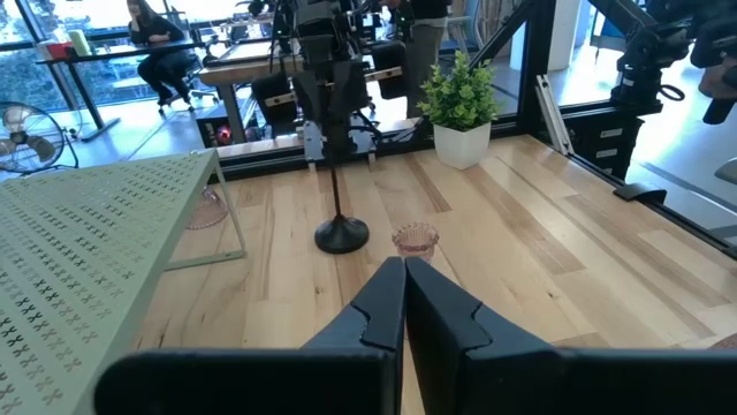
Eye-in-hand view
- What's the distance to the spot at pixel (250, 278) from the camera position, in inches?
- 17.2 in
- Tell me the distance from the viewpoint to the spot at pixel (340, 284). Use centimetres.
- 41.4 cm
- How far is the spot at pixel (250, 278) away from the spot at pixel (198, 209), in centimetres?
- 22.4 cm
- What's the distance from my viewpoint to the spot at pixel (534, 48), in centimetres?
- 65.6 cm
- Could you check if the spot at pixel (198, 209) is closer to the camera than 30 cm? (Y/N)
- N
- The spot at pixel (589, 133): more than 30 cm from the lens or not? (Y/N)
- Y
